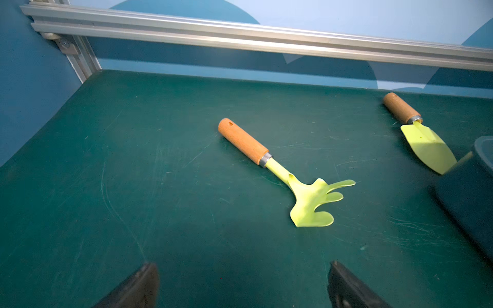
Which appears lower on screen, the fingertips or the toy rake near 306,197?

the fingertips

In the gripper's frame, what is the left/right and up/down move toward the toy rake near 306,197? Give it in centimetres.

6.7 cm right / 2.4 cm down

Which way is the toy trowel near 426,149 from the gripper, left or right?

right

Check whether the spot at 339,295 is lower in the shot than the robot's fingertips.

yes

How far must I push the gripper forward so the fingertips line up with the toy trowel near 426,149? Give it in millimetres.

174 mm

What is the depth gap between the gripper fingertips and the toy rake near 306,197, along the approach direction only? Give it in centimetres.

8.8 cm

